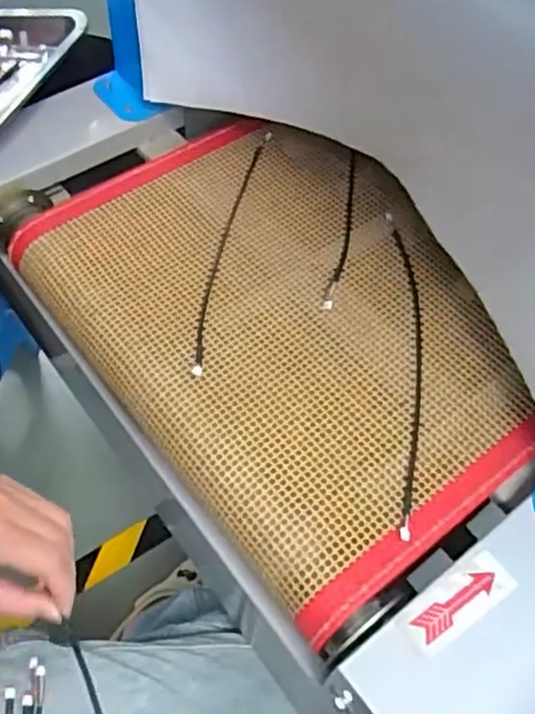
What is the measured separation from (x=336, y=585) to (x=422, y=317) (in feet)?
0.719

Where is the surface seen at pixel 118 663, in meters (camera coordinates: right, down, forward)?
(-0.109, 0.219, 0.504)

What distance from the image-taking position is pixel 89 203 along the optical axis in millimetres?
586

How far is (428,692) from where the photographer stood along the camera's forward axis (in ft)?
1.261

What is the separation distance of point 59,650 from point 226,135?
456mm

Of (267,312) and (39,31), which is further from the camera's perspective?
(39,31)

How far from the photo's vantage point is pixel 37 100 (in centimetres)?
65.3

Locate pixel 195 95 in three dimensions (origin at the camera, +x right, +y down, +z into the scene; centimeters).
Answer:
(-6.5, -23.1, 59.1)

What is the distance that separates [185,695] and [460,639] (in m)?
0.213

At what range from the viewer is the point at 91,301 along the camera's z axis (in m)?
0.541

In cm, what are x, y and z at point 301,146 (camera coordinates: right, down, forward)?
(3.0, -19.9, 64.2)

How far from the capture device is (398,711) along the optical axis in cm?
37.8

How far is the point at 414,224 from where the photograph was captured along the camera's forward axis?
0.575 m

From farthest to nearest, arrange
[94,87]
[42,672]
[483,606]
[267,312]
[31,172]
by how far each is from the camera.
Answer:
[94,87], [31,172], [267,312], [42,672], [483,606]

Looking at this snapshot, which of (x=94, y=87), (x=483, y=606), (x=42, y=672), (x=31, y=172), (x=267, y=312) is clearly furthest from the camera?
(x=94, y=87)

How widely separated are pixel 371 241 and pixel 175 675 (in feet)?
1.199

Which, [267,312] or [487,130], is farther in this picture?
[267,312]

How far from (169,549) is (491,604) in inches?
26.32

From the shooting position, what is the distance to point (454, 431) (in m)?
0.485

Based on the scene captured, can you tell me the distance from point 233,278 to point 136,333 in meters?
0.089

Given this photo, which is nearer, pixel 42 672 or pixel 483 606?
pixel 483 606

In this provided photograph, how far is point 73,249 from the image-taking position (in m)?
0.558

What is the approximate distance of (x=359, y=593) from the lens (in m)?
0.414
